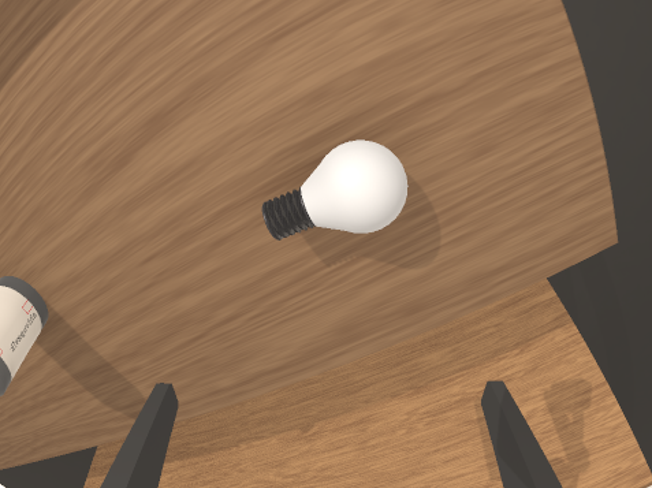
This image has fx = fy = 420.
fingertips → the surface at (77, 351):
35 centimeters
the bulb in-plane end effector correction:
1 centimeter right, 2 centimeters up
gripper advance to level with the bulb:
12 centimeters
